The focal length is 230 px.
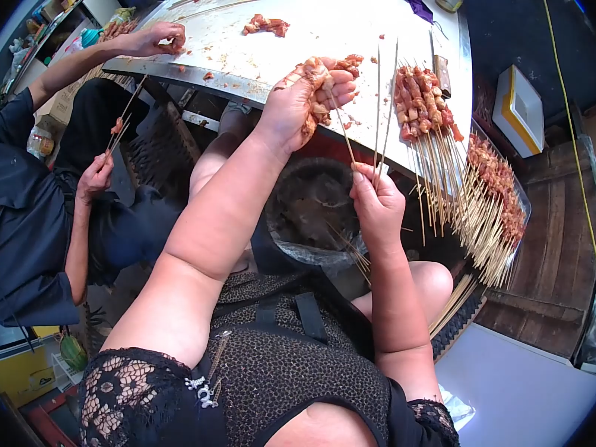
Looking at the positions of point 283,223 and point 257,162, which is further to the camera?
point 283,223

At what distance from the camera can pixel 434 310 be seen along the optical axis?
1.144ft

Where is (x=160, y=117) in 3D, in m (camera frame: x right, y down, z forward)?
(-0.442, -0.336, 0.583)

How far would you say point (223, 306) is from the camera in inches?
14.16

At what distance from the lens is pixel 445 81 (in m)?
0.303

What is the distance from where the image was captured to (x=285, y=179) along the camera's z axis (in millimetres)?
562

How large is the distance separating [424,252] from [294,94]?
2.556 feet

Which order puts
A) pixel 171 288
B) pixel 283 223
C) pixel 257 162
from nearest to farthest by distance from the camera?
pixel 171 288 < pixel 257 162 < pixel 283 223

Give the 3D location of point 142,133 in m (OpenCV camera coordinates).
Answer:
(-0.512, -0.290, 0.584)

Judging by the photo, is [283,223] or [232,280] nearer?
[232,280]

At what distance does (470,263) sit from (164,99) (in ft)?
3.693

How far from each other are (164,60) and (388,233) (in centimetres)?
52.5

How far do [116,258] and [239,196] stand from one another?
0.341 m

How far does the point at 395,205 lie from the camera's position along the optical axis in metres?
0.279

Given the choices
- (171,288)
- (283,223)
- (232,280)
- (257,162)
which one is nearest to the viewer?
(171,288)

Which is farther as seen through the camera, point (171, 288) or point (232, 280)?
point (232, 280)

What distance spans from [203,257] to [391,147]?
1.011 ft

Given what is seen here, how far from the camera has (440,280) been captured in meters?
0.359

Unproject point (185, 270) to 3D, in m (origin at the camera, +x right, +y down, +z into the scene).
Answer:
(-0.133, 0.056, 0.243)

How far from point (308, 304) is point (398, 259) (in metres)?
0.159

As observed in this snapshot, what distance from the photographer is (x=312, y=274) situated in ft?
1.604

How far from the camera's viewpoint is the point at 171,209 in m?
0.358

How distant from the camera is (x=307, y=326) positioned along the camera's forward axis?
33.3cm
